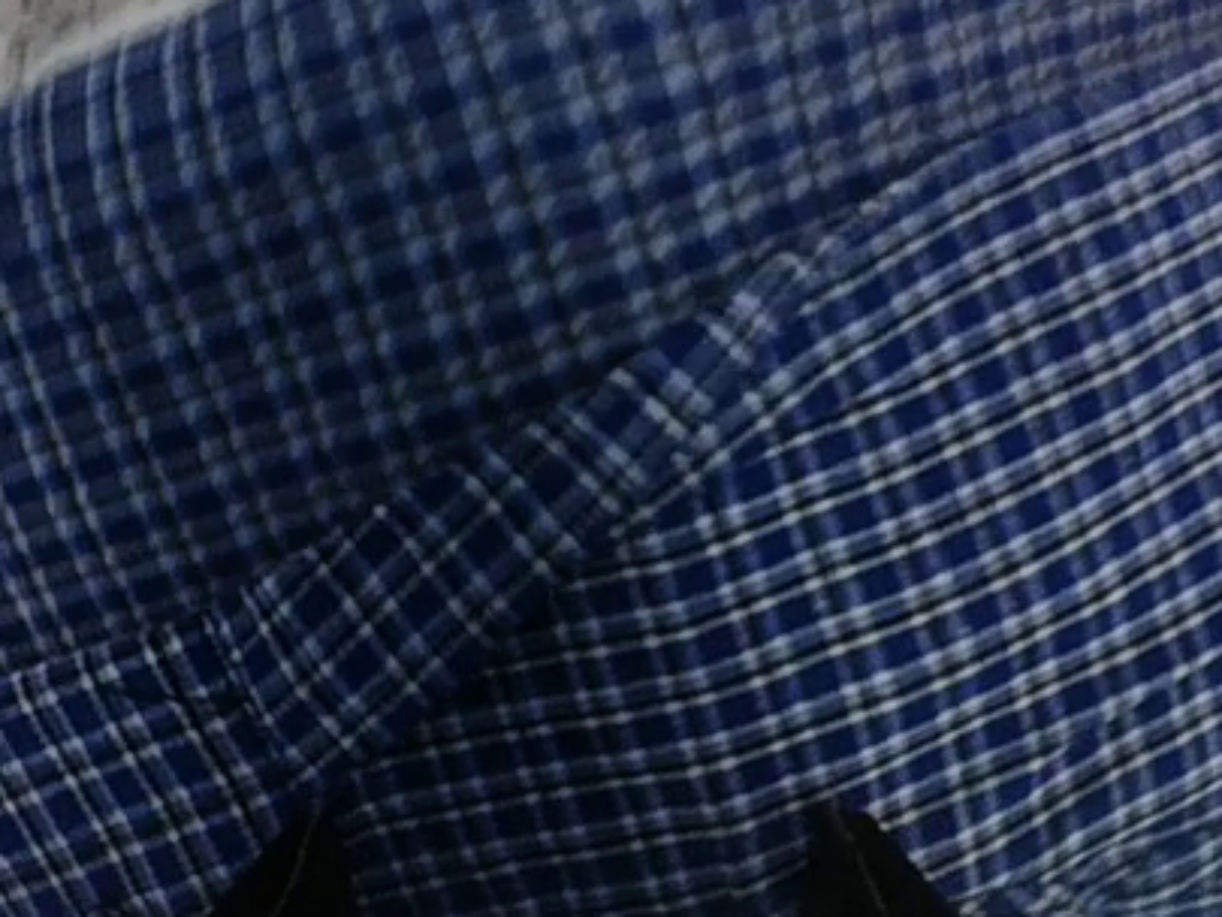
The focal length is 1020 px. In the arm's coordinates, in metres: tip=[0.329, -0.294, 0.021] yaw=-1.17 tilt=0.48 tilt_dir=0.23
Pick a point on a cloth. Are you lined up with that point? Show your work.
Cloth: pixel (840, 291)
Spot straight below the gripper: (577, 868)
Gap right in the image ~ 0.027 m
Gap up in the image ~ 0.058 m
Image right, in the arm's axes = (cos(yaw), sin(yaw)) = (cos(-1.17), sin(-1.17)) = (0.390, -0.921)
Image up, in the arm's axes = (-sin(yaw), cos(yaw)) = (0.921, 0.390)
Move = gap right * image right + gap up * image up = 0.027 * (0.390, -0.921) + 0.058 * (0.921, 0.390) = (0.064, -0.002) m
Target = tip + move = (0.329, -0.294) + (0.064, -0.002) = (0.393, -0.296) m
Length of the move = sqrt(0.064**2 + (-0.002)**2) = 0.064 m
Lined up (within 0.02 m)? 0.064 >= 0.02, so no
